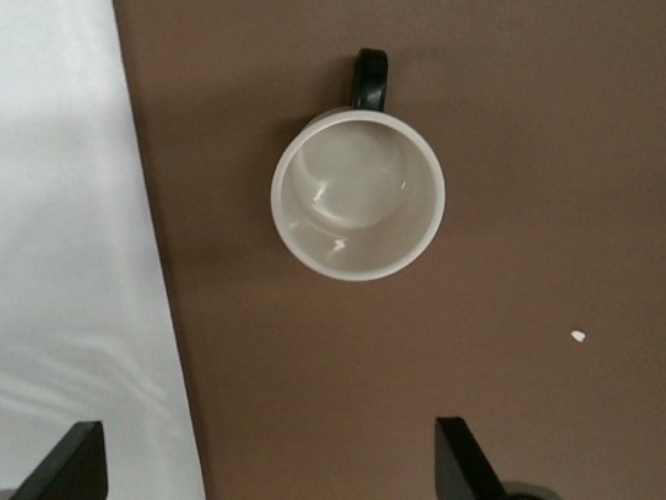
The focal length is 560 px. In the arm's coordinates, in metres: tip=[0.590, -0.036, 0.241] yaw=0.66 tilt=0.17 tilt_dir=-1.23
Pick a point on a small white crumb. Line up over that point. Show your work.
Small white crumb: at (578, 336)
Where the gripper would land: (306, 227)
Offset right in the image ≈ 0.203 m
Offset up in the image ≈ -0.097 m
Image right, in the arm's axes = (cos(yaw), sin(yaw)) = (cos(0.66), sin(0.66)) = (0.790, 0.613)
Image up, in the arm's axes = (-sin(yaw), cos(yaw)) = (-0.613, 0.790)
Move = offset right × image right + offset up × image up = 0.203 × (0.790, 0.613) + (-0.097) × (-0.613, 0.790) = (0.220, 0.048) m
Target = tip + move = (0.590, -0.036) + (0.220, 0.048) = (0.810, 0.012) m
Distance to move = √(0.220² + 0.048²) = 0.225 m
Already lined up (within 0.02 m)? 0.225 ≥ 0.02, so no
